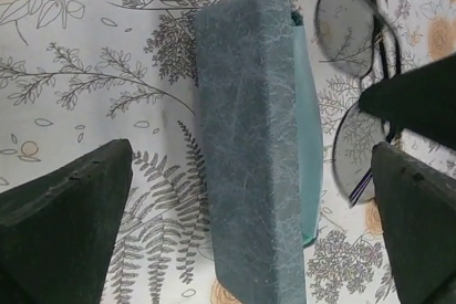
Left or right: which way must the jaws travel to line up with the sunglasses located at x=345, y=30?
Right
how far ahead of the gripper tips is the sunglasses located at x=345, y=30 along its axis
17.6 centimetres
